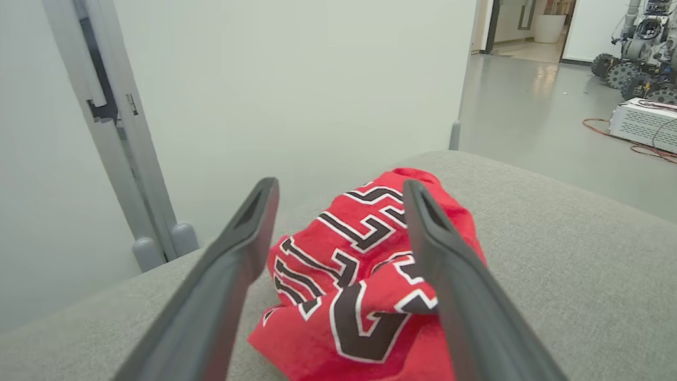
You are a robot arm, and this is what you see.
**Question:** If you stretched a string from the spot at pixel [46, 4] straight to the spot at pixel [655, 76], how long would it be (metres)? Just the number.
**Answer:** 3.071

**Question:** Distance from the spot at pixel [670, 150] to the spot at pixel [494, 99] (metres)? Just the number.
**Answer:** 1.080

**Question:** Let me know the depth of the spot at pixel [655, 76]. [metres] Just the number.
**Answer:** 2.023

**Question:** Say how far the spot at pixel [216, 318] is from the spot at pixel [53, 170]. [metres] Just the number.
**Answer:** 0.548

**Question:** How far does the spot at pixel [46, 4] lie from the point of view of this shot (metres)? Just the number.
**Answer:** 0.355

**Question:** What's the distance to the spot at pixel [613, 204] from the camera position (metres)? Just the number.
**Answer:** 0.437

